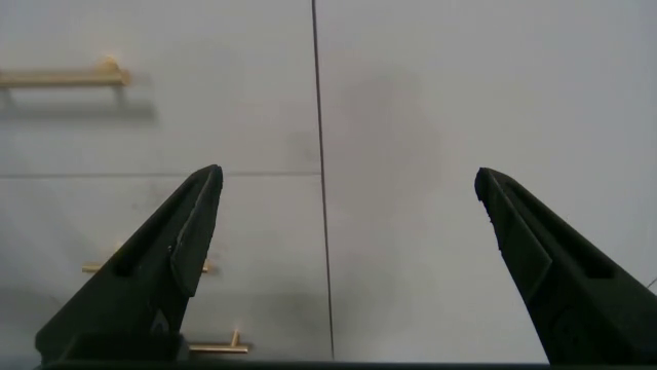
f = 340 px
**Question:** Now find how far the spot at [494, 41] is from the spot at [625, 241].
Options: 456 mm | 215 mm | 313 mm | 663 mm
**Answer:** 313 mm

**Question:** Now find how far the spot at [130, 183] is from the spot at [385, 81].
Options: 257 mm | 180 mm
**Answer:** 257 mm

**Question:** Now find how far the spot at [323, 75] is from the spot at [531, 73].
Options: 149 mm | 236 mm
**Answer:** 149 mm

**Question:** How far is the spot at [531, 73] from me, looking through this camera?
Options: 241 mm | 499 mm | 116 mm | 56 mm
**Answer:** 241 mm

